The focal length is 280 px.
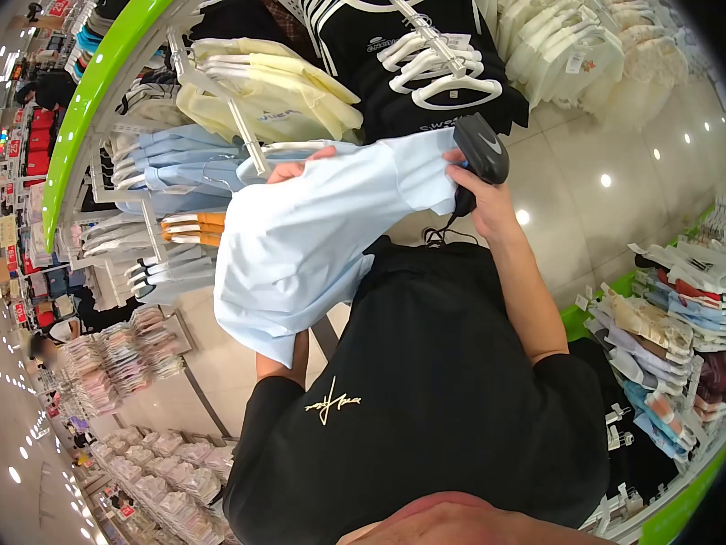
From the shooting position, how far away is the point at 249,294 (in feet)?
1.25

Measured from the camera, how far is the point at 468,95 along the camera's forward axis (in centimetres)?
50.8

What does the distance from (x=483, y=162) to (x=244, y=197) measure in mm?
321

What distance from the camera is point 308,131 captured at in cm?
73.7

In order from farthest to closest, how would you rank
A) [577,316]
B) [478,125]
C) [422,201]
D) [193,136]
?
[577,316] > [193,136] > [422,201] > [478,125]

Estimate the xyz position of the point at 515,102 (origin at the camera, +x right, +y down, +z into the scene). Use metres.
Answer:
(0.411, -0.442, 0.554)

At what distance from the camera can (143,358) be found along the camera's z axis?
5.287ft

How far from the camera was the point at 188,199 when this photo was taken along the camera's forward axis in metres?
0.80

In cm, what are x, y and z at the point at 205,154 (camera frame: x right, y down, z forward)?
(-44.7, -34.1, 65.7)

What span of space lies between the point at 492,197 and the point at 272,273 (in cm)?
32.2

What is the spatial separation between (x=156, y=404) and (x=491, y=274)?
490.5cm

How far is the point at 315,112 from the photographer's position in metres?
0.52

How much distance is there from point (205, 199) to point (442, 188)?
0.76 meters

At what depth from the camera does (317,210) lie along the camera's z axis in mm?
343

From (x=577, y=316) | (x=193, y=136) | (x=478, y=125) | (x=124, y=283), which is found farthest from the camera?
(x=577, y=316)

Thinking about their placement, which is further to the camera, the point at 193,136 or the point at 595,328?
the point at 595,328

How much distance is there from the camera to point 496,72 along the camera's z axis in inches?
19.65

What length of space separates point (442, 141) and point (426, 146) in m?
0.04

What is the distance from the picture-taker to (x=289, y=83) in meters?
0.42

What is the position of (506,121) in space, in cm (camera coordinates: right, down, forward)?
(40.3, -41.0, 61.3)

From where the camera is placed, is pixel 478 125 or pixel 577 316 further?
pixel 577 316

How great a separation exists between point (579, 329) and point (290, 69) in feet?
4.27

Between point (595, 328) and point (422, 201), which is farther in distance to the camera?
point (595, 328)
